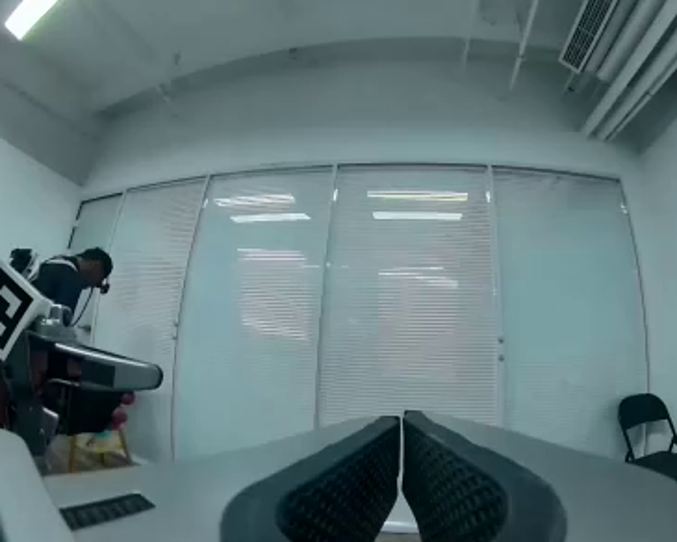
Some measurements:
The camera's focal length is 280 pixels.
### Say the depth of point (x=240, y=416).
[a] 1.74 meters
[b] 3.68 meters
a

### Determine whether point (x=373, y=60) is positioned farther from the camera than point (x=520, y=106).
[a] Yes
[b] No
a

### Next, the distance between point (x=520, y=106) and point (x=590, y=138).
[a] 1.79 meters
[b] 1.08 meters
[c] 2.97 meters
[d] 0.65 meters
d

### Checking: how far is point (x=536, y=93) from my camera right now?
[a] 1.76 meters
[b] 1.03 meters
a

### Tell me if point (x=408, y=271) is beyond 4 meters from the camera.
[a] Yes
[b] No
b

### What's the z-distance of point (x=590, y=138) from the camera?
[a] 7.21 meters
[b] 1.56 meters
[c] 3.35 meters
b

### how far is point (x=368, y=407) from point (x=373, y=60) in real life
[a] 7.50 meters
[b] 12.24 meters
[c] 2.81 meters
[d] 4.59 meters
c

